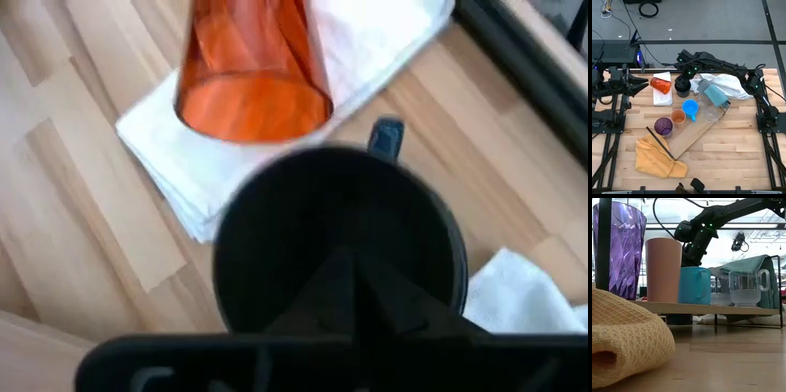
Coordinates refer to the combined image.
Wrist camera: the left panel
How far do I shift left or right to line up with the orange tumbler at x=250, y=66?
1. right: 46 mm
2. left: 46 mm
2. left: 46 mm
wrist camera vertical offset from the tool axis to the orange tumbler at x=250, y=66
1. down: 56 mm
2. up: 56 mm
2. up: 56 mm
